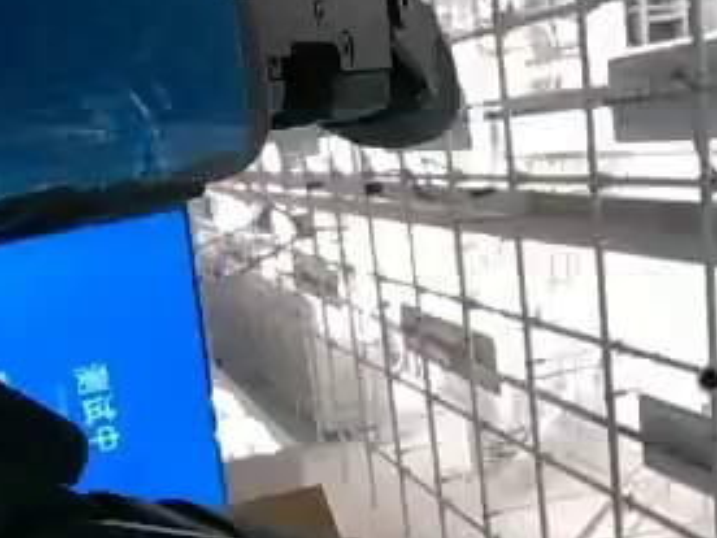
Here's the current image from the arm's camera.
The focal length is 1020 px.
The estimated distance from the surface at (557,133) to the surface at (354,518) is 240 centimetres.
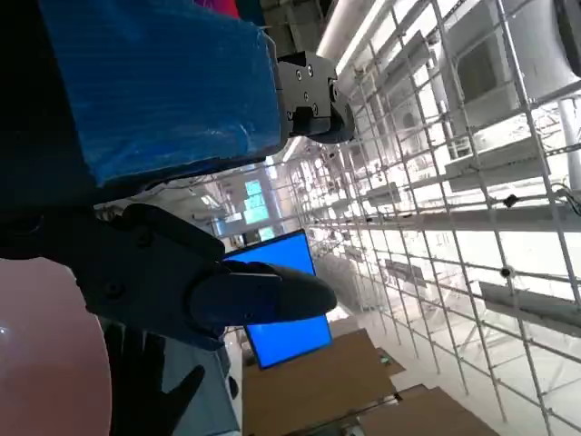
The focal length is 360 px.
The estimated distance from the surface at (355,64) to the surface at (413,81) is 138 centimetres.
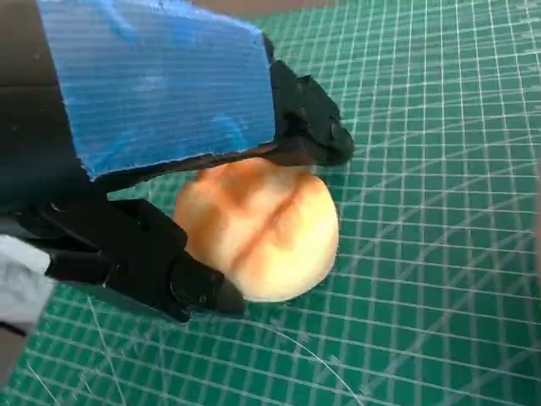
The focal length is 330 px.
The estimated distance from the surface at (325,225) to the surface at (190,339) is 9 centimetres.
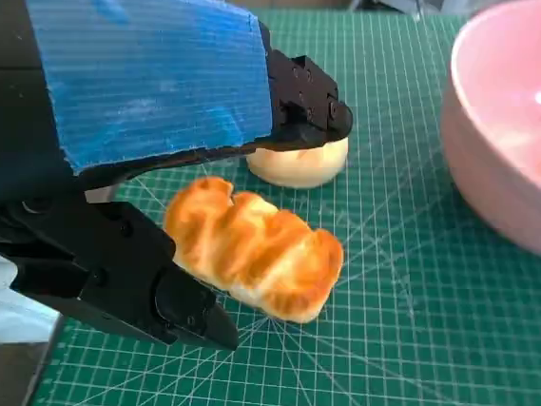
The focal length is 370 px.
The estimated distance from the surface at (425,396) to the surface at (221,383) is 11 centimetres.
